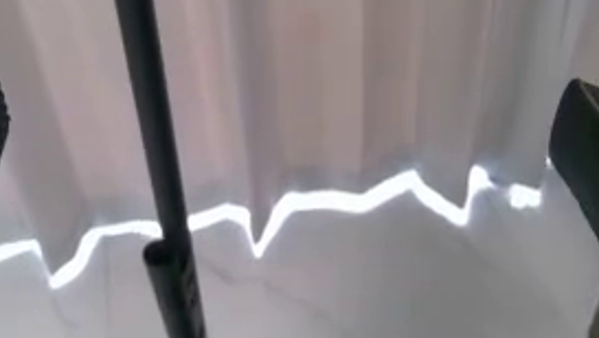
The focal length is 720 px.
Input: Quick check: how far is the surface at (457,176) from the surface at (176,310) in cm? Leave out the unit.
Output: 108.1
Input: What's the range from the camera to the surface at (426,12) in cm? Leave out the unit.
Output: 122.2
Input: Estimate, in the real 3D scene, the distance from the surface at (189,80) to the surface at (176,58). Answer in cm. Leave out the unit.
Output: 5.2
